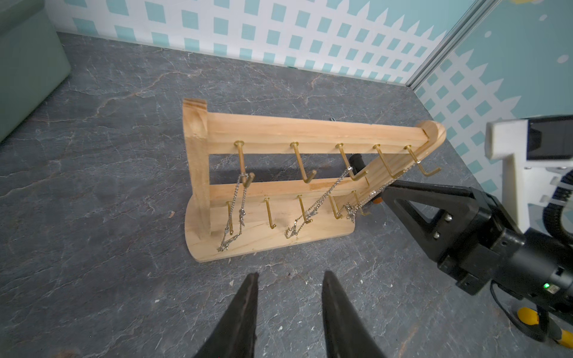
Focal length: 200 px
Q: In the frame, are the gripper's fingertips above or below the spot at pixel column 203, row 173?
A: below
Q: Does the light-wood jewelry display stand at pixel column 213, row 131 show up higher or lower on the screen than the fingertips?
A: higher
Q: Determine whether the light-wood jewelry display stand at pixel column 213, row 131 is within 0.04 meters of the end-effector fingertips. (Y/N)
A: N
